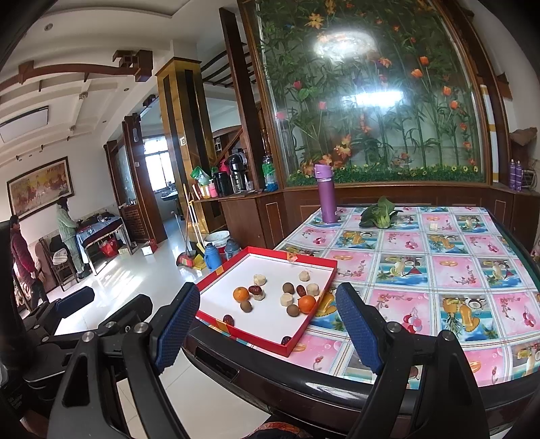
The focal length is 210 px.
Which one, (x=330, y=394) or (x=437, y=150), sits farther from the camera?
(x=437, y=150)

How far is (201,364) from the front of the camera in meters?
0.30

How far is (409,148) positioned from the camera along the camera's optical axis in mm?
1183

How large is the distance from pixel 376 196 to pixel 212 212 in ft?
5.68

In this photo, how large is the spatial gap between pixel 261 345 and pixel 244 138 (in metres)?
1.76

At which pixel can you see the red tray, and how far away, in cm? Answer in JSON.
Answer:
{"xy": [305, 262], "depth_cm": 50.0}

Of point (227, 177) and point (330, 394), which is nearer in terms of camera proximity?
point (330, 394)

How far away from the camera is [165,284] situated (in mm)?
2017

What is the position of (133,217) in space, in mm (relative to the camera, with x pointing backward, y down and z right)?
(-3565, -215, -2693)

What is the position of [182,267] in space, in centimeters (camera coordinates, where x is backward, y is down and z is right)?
(-237.0, 48.1, -104.3)

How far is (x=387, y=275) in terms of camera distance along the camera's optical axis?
396 mm

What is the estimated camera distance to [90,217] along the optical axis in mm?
3259

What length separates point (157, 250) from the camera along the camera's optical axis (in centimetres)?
313.0

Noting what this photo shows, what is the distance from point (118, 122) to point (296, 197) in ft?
12.53

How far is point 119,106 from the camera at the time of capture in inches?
105.04

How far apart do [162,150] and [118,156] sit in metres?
1.50

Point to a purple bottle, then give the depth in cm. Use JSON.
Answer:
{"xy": [326, 194], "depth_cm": 73.5}

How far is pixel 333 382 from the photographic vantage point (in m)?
0.20

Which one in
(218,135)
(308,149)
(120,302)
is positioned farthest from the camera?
(218,135)
